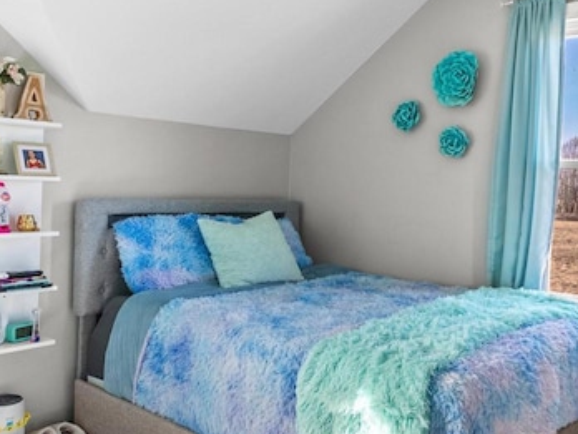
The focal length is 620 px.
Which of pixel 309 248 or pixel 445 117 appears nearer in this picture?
pixel 445 117

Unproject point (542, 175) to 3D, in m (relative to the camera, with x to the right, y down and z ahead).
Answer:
(1.26, -0.21, 2.99)

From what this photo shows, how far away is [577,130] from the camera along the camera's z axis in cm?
308

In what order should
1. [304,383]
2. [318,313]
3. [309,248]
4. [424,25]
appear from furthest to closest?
[309,248] > [424,25] > [318,313] > [304,383]

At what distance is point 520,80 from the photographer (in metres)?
3.07

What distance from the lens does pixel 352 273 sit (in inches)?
138

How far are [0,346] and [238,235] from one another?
3.76 ft

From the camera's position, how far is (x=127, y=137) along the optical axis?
132 inches

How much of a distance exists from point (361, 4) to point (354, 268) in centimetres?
159

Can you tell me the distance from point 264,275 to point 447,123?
4.34 feet

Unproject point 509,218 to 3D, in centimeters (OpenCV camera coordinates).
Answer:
(113, 1, 309)

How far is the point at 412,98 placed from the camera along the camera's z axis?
11.8 feet

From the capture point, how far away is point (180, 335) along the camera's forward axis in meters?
2.56

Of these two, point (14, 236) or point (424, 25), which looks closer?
point (14, 236)

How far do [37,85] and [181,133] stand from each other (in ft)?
2.90

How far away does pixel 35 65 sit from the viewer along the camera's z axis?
9.82 feet

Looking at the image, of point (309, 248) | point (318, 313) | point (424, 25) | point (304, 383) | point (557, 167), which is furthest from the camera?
point (309, 248)

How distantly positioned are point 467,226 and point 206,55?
166cm

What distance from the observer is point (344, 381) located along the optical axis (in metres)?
1.88

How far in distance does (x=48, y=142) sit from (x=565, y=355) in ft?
7.98

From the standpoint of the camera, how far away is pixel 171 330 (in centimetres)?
261

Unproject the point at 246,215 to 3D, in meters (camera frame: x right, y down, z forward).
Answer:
(-0.25, -0.01, 3.81)

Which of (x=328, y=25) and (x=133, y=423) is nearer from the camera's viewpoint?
(x=133, y=423)
